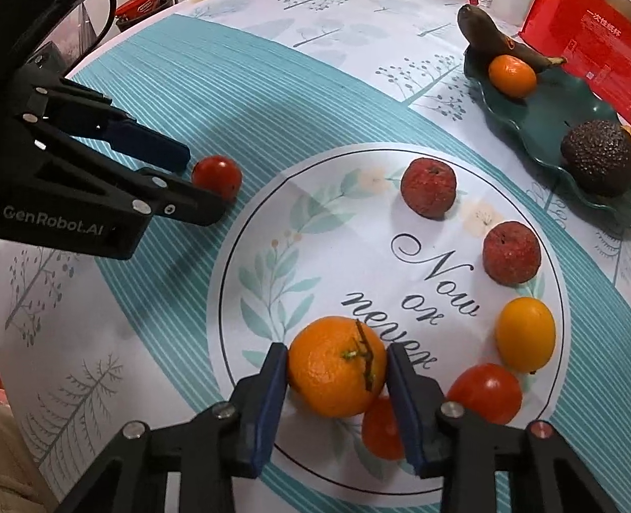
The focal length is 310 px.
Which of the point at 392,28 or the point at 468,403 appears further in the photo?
the point at 392,28

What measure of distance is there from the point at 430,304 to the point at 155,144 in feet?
0.569

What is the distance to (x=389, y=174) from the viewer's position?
0.573 feet

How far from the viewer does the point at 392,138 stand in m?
0.187

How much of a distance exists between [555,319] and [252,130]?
0.224m

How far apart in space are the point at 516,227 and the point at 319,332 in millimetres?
111

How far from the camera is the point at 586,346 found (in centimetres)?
12.7

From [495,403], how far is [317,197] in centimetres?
13.5

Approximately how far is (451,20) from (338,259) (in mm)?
389

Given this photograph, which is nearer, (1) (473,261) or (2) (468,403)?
(2) (468,403)

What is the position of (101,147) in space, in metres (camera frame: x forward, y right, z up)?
(0.195, -0.175, 0.090)

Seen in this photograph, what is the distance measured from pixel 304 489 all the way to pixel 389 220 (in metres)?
0.141

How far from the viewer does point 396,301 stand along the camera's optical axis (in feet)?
0.469

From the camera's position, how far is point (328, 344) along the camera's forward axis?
108mm

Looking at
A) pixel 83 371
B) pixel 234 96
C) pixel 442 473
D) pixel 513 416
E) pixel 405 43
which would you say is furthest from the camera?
pixel 405 43

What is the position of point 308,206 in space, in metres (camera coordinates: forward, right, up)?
(0.165, -0.004, 0.027)

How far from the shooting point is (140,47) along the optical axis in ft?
0.903

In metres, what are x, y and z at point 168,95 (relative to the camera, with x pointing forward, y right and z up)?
(0.217, -0.129, 0.139)

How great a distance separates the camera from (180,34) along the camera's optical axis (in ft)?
0.911

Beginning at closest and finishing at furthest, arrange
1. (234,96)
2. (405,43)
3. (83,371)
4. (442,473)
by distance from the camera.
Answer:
(442,473) < (83,371) < (234,96) < (405,43)

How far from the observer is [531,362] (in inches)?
4.22

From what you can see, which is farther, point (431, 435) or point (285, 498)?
point (285, 498)

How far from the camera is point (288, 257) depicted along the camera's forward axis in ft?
0.504
